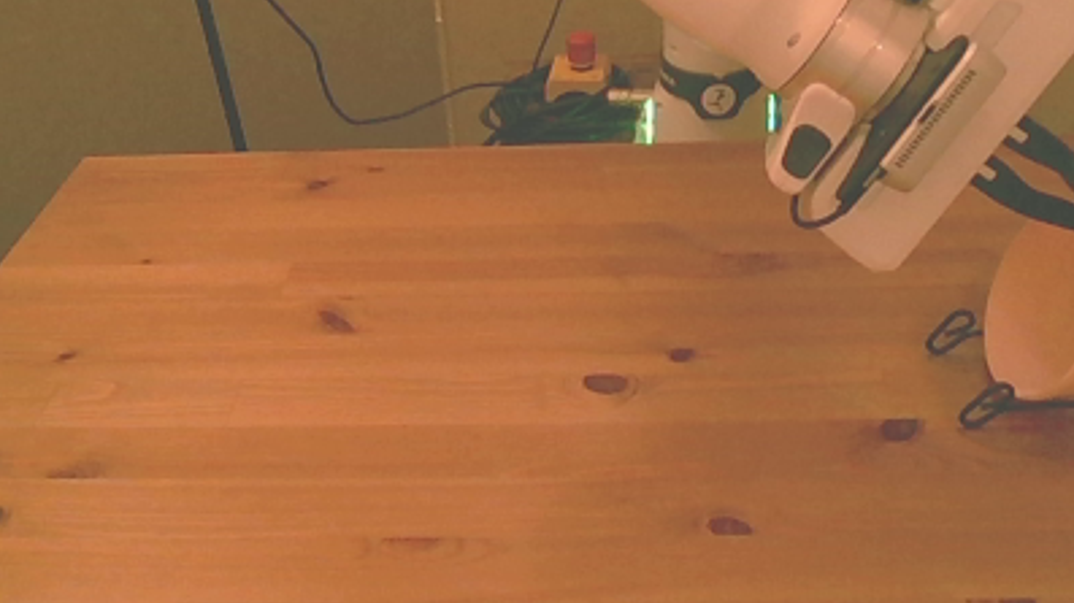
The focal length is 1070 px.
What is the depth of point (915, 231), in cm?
63.6
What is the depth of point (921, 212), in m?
0.631
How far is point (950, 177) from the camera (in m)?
0.622
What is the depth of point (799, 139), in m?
0.612
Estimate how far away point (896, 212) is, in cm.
63.3
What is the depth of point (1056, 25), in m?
0.587
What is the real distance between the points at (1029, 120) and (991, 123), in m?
0.023
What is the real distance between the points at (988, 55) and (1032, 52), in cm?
2.3
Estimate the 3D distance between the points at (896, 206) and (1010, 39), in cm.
11.2
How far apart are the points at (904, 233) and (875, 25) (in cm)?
13.1
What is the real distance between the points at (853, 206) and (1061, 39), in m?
0.144
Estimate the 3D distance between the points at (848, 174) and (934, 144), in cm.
5.1
